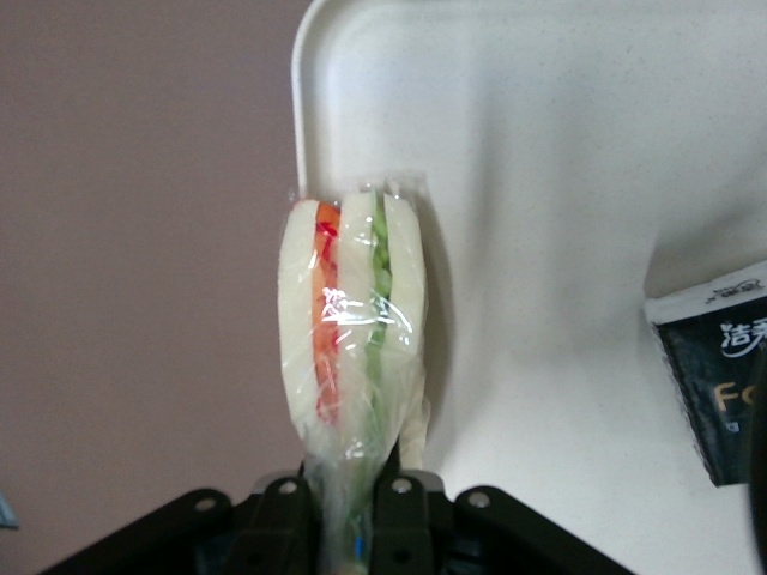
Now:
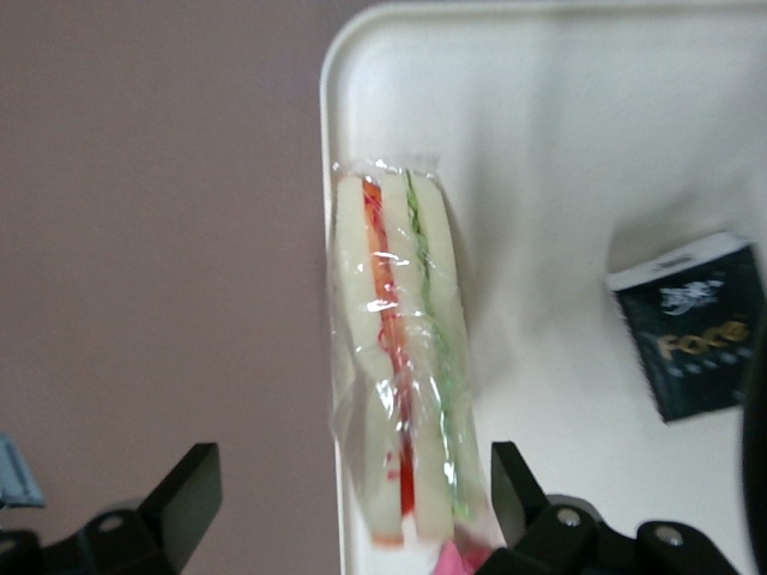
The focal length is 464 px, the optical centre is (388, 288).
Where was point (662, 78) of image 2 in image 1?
[728, 50]
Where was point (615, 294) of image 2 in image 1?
[656, 327]
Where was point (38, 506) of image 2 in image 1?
[13, 527]
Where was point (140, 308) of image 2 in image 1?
[105, 323]
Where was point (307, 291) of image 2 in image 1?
hidden
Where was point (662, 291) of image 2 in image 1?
[722, 328]
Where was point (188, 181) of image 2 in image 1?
[149, 182]
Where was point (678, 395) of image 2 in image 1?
[735, 456]
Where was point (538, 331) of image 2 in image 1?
[558, 364]
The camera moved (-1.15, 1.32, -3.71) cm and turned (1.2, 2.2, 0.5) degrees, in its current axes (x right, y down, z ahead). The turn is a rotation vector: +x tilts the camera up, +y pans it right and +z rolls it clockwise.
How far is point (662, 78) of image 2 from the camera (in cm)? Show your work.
Same point in image 1: (728, 50)
Lens distortion: small
Corrected for the turn = (728, 50) rotated by (-1.2, -2.2, -0.5) degrees = (696, 65)
Shift in x = 696 - 662 = 34 px
Pixels from centre = 696 - 388 = 308 px
Depth = (focal length * move right - pixels from centre * move ahead) / shift = (464 * (-1.15) - 308 * (-3.71)) / 34 = (-533.6 - (-1142.68)) / 34 = 609.08 / 34 = 17.9 cm
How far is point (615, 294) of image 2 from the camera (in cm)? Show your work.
Same point in image 1: (656, 327)
Lens distortion: small
Corrected for the turn = (656, 327) rotated by (-1.2, -2.2, -0.5) degrees = (634, 334)
Shift in y = 334 - 294 = 40 px
Pixels from centre = 334 - 288 = 46 px
Depth = (focal length * move down - pixels from centre * move ahead) / shift = (464 * 1.32 - 46 * (-3.71)) / 40 = (612.48 - (-170.66)) / 40 = 783.14 / 40 = 19.6 cm
